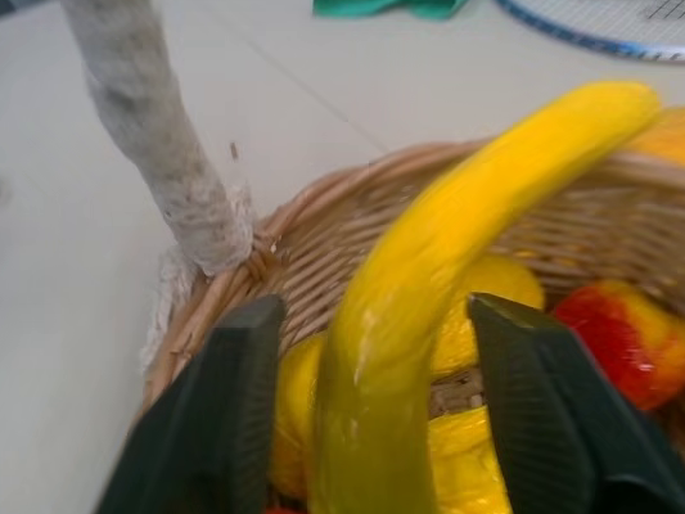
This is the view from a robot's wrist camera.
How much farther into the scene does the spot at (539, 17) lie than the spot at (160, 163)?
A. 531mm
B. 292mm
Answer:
B. 292mm
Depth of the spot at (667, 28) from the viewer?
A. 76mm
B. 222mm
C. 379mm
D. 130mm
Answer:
C. 379mm
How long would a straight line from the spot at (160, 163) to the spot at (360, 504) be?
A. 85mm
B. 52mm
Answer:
A. 85mm
